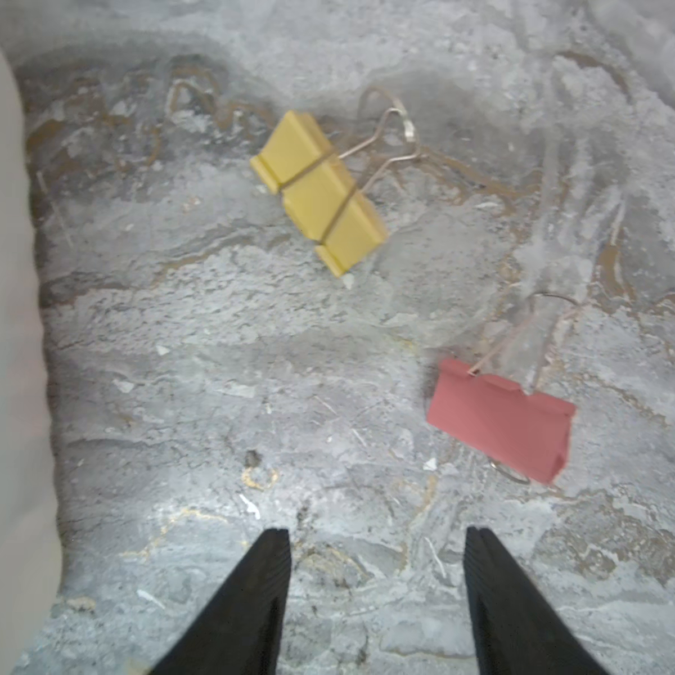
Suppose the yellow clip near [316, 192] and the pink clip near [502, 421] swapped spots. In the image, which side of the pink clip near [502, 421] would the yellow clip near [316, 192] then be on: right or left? Right.
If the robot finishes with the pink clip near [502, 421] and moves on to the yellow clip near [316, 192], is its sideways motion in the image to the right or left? Left.
